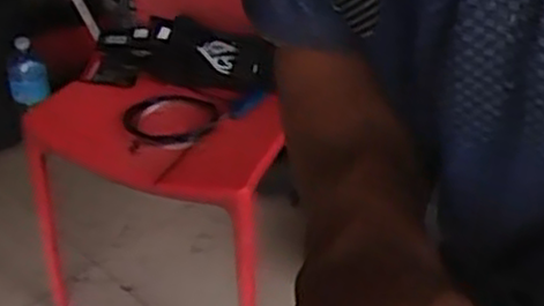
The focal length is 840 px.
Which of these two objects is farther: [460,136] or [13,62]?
[13,62]

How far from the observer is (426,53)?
1.019 feet

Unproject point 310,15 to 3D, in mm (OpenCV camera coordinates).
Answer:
(19, -67, 408)

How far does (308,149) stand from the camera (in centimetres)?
41.9

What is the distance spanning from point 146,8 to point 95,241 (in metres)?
0.518

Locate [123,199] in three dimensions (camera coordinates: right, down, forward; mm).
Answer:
(-326, 101, 1844)

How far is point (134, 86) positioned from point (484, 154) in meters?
1.205

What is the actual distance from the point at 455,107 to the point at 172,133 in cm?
110.0

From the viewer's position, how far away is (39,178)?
1424 mm

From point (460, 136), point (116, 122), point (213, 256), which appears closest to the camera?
point (460, 136)

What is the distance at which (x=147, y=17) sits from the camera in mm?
1640

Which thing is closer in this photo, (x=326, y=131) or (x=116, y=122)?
(x=326, y=131)

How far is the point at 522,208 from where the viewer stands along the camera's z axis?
0.349 metres

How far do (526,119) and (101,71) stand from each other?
1.282 meters

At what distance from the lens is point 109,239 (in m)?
1.801

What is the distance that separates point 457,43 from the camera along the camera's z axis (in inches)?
11.26

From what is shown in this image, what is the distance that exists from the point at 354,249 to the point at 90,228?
61.29 inches

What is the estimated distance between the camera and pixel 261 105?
1421 millimetres

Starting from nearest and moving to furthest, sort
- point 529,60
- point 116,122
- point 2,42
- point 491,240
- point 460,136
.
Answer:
point 529,60 → point 460,136 → point 491,240 → point 116,122 → point 2,42

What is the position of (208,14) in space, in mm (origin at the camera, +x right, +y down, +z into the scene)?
(-117, -255, 1541)

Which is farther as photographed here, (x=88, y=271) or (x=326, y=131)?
(x=88, y=271)

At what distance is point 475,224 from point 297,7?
0.439 ft

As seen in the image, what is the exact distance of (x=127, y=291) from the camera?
1702 mm
